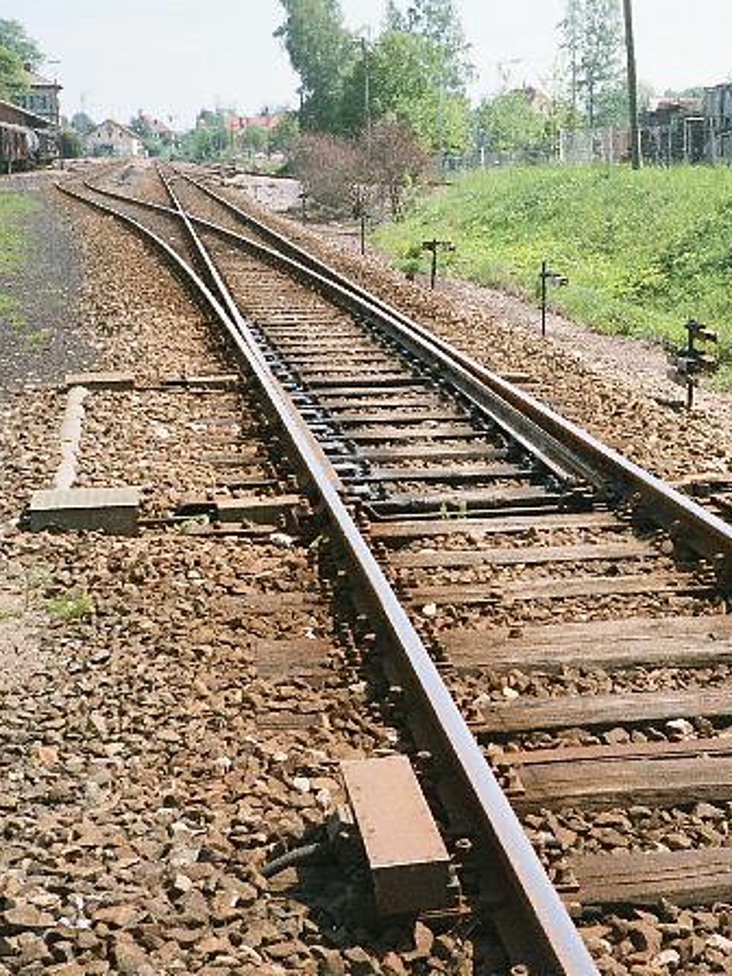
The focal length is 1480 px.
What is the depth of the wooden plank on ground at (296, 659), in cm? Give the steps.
Edge pixels: (253, 663), (328, 655)
Physical span ≈ 27.5 cm
Apparent span = sqrt((328 - 253)^2 + (663 - 655)^2) = 75 px
Distance = focal length * physical span / apparent span = 1480 * 27.5 / 75 = 542.7 cm
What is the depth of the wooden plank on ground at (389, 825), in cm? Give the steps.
Edge pixels: (377, 757), (421, 912)
Physical span ≈ 39.8 cm
Apparent span = sqrt((421 - 377)^2 + (912 - 757)^2) = 161 px
Distance = focal length * physical span / apparent span = 1480 * 39.8 / 161 = 365.9 cm
